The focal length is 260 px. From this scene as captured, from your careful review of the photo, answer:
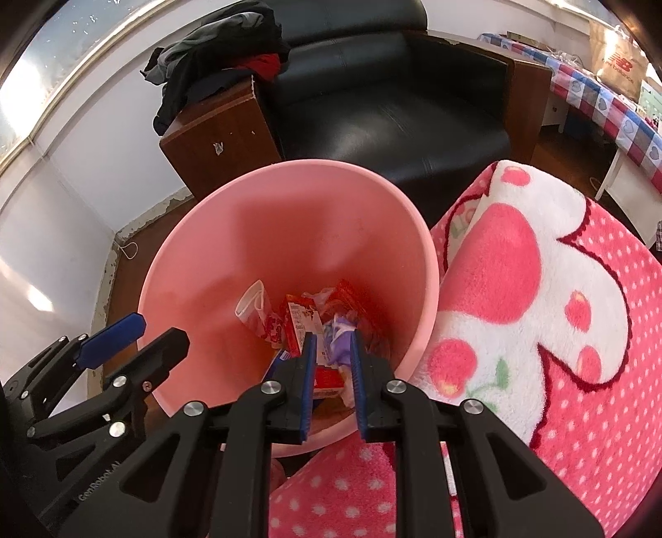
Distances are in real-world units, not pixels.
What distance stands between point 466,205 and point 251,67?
22.62 inches

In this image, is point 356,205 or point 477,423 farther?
point 356,205

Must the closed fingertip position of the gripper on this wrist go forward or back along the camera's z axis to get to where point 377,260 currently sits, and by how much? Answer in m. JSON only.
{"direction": "forward", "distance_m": 0.110}

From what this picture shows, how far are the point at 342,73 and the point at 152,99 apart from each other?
817 mm

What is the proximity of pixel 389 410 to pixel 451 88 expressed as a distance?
831mm

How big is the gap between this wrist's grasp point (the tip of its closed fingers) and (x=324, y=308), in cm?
19.7

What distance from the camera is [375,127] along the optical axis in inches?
21.39

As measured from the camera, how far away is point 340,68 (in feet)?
2.063

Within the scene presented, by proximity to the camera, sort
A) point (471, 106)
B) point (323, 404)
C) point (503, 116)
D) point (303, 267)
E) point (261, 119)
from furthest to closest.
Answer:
point (471, 106) > point (503, 116) > point (261, 119) > point (303, 267) > point (323, 404)

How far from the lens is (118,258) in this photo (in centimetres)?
111.2

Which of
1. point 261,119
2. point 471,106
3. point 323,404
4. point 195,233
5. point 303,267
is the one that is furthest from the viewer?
point 471,106

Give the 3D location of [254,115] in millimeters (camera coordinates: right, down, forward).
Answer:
(-124, -249, 335)

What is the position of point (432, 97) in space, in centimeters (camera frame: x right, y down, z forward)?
(29.6, -51.7, 58.0)

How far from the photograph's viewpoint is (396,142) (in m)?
0.502

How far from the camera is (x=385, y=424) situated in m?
0.064

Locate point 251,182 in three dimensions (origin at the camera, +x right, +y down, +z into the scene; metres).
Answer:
(-0.075, -0.084, 0.219)

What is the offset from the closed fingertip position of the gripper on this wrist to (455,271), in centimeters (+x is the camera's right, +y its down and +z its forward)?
(8.6, -3.8, 3.7)

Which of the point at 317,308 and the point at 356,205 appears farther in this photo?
the point at 317,308

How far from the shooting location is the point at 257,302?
0.290m

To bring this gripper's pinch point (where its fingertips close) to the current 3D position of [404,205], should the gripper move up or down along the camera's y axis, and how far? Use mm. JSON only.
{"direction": "up", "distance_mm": 81}

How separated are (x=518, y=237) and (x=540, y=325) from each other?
0.067m

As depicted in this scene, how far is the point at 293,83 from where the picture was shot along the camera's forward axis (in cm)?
63.6

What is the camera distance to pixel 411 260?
163 mm

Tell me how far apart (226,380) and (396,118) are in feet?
2.157

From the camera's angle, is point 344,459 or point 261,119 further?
point 261,119

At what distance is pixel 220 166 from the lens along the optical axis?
0.390 metres

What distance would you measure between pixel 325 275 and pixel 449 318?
200mm
